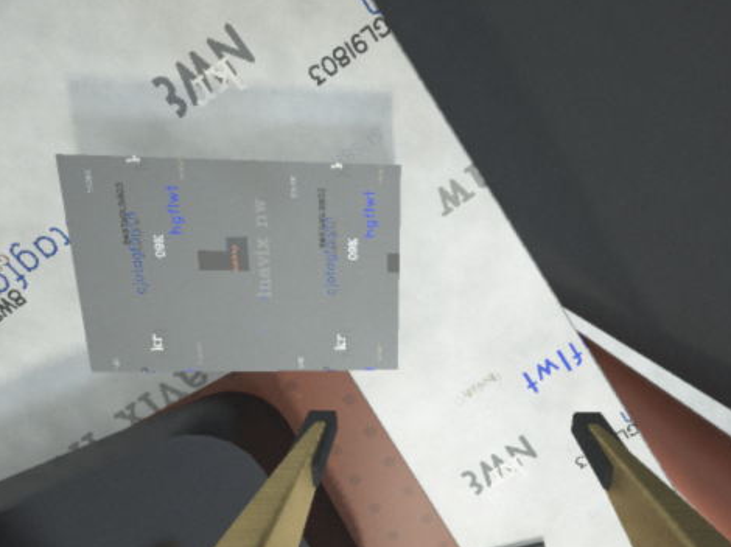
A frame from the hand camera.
Q1. How far do the fingertips need to slide left or right to match up with the book? Use inches. Roughly is fine. Write numbers in words.
A1. Five inches to the left.

Q2. Is the spot at pixel x=395, y=171 less than 9 inches from the gripper's fingertips? True or false?
A2. True.

Q3. Would lining up on the spot at pixel x=120, y=421 mean heading right? True or false?
A3. False.

Q4. How far in front of the tool tip does the book sit along the tool axis, ignoring sideways offset? Use inches. Roughly is fine. Write numbers in words.
A4. Four inches.

Q5. How far does the hand have to reach forward to get level with the spot at pixel x=6, y=466? Use inches. Roughly is fine. Write numbers in words.
A5. Four inches.

Q6. quick check: the spot at pixel x=6, y=466 left or right of the tool tip
A6. Left.

Q7. How far is it, along the gripper's heading, from the fingertips to the spot at pixel x=120, y=421? Use inches. Roughly is fine. Write numbers in words.
A7. Four inches.

